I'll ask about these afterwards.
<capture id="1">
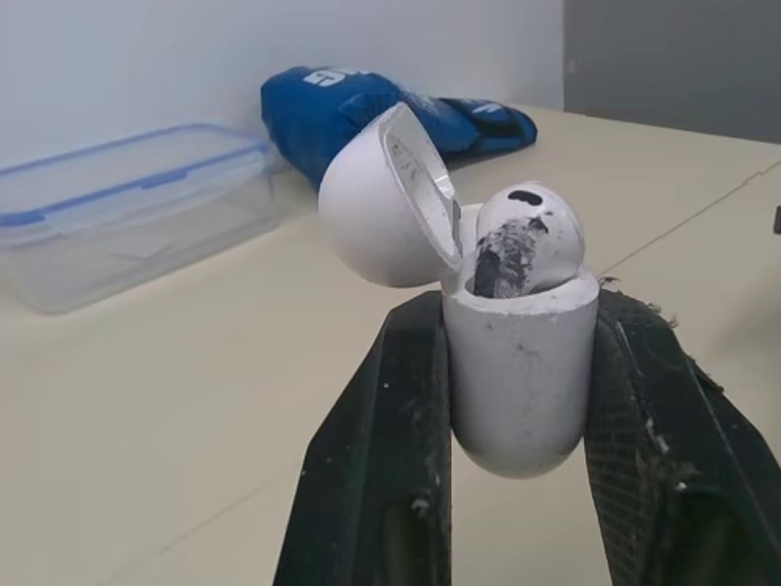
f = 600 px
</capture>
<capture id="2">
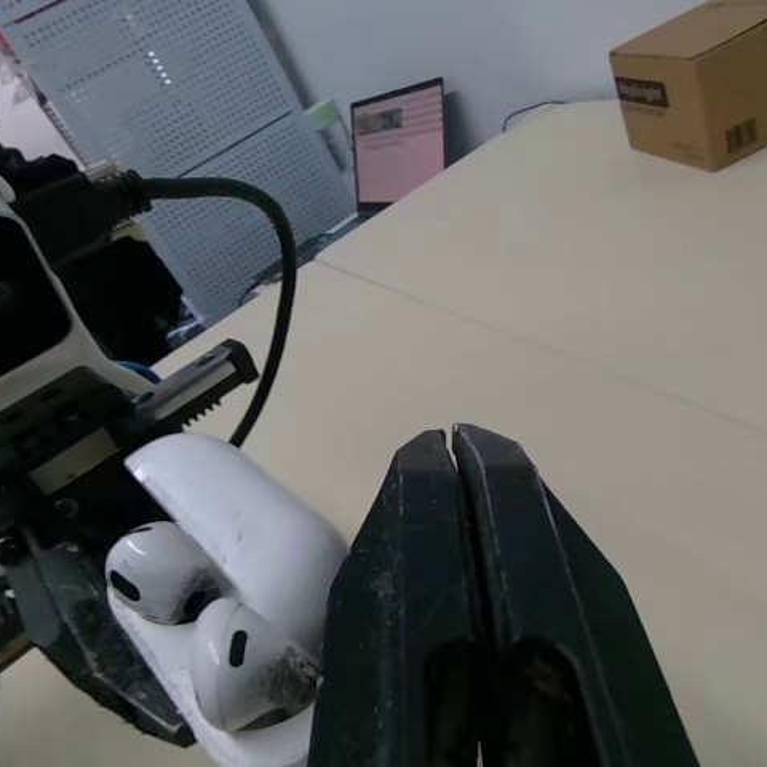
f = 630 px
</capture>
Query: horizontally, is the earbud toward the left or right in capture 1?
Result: right
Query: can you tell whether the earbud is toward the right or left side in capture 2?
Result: left
